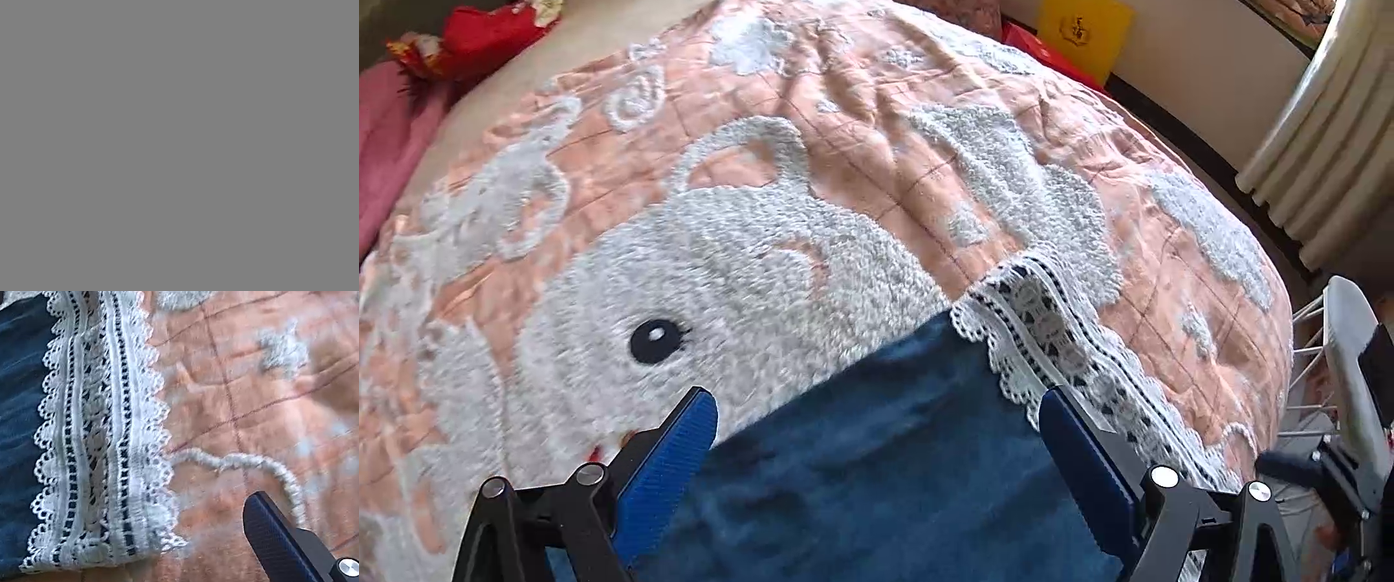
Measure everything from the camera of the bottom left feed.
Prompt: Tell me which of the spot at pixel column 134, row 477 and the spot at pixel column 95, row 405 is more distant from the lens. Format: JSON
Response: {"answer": "spot at pixel column 95, row 405"}

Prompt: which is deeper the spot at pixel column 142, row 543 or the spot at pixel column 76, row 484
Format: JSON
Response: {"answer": "spot at pixel column 76, row 484"}

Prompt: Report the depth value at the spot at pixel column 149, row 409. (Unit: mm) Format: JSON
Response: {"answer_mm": 161}

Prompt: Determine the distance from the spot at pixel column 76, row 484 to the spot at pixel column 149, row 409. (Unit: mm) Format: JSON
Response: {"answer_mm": 49}

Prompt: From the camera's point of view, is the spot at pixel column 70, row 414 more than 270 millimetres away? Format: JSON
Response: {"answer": false}

